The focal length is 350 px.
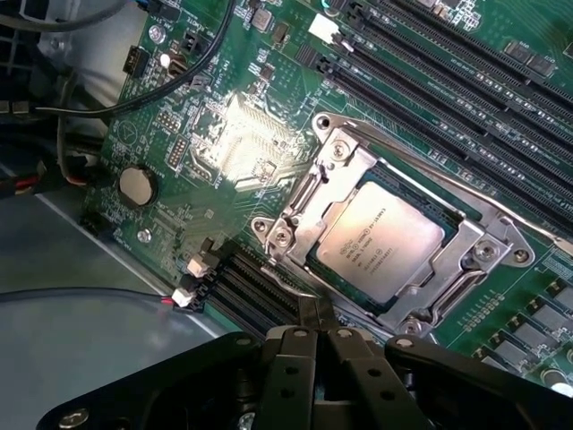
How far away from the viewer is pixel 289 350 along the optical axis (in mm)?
103

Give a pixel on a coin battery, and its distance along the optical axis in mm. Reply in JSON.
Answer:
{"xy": [137, 185], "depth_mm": 182}

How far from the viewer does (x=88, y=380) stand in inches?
5.35

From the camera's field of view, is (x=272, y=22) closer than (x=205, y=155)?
Yes

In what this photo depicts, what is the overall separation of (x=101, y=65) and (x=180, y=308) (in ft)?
0.46

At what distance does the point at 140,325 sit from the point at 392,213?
12.9 centimetres

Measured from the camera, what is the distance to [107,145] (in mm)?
188

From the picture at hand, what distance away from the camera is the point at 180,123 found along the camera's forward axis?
0.17 m

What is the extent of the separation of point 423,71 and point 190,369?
126mm

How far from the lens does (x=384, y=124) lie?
14.0 cm

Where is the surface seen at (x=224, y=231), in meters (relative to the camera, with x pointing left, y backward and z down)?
(0.031, -0.178, 0.006)

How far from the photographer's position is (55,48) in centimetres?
19.6

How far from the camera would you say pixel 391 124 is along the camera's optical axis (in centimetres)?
13.9

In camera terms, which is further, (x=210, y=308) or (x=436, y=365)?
(x=210, y=308)

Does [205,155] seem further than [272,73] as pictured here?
Yes

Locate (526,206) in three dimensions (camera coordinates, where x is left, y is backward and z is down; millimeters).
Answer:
(-90, -131, -5)

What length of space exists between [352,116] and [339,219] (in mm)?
43

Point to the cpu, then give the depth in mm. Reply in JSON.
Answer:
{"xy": [382, 237], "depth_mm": 145}

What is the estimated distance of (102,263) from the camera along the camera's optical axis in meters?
0.19
